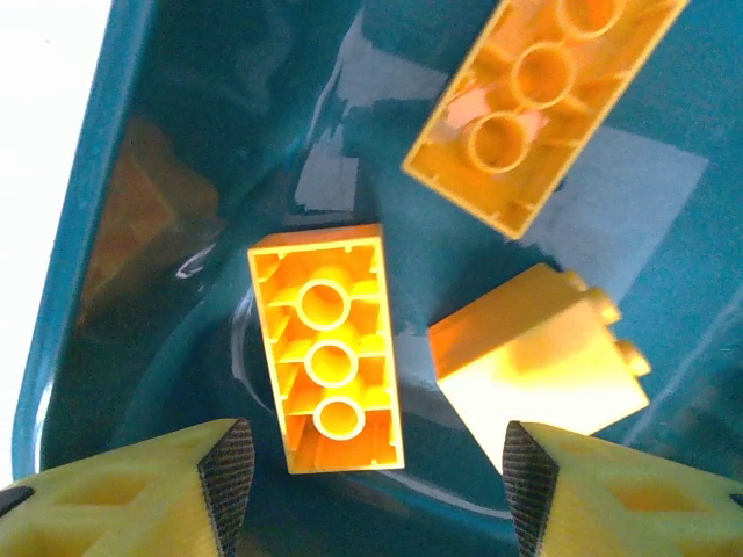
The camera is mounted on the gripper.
How far is it, along the gripper's heading, from the fingertips to the orange-yellow lego near (550,64)?
[1] 3.2 inches [2] 1.5 inches
Answer: 2
camera image wise should i go up or down to be aiming at the orange-yellow lego near (550,64)
[1] up [2] down
Answer: 1
What's the sideways correction so the jaws line up with the orange-yellow lego near (550,64)?
[1] 1.4 inches left [2] 1.4 inches right
Answer: 2
